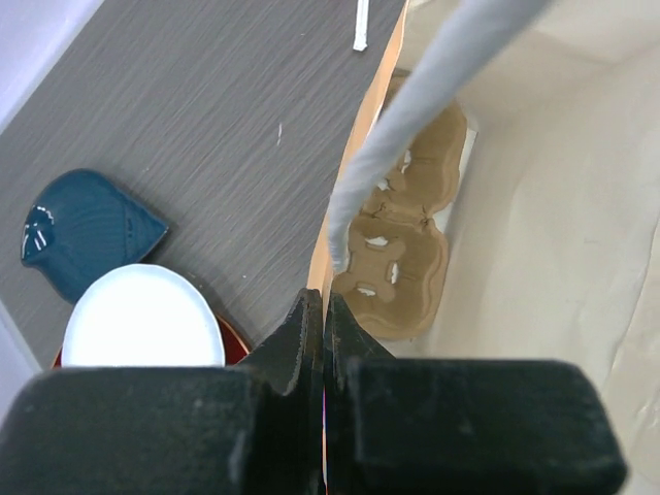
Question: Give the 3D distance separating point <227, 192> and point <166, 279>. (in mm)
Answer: approx. 115 mm

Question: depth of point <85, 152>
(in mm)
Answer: approx. 520 mm

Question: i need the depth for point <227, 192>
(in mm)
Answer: approx. 453 mm

